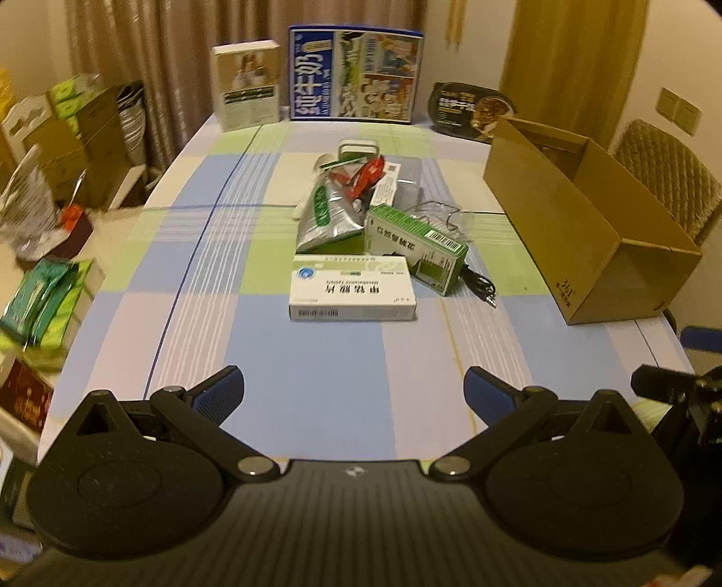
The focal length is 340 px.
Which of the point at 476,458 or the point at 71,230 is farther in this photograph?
the point at 71,230

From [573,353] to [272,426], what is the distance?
330 mm

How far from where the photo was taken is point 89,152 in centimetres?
83.8

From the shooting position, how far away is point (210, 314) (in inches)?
15.43

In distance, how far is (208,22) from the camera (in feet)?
3.531

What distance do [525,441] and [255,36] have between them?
1.639 metres

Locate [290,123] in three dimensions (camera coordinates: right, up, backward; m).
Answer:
(-0.149, 0.382, -0.709)

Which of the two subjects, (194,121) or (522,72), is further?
(194,121)

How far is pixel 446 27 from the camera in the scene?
1007 millimetres

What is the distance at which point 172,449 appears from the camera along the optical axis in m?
0.059

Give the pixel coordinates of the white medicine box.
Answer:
[353, 293]

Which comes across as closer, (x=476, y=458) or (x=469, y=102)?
(x=476, y=458)

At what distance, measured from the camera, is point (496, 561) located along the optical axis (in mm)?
35

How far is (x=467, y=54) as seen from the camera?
0.879 m

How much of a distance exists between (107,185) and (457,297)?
1.317 meters

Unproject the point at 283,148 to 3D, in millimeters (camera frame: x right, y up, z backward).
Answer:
(-148, 290, -650)

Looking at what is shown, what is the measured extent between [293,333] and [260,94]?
1.825 feet

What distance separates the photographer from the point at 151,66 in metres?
1.159
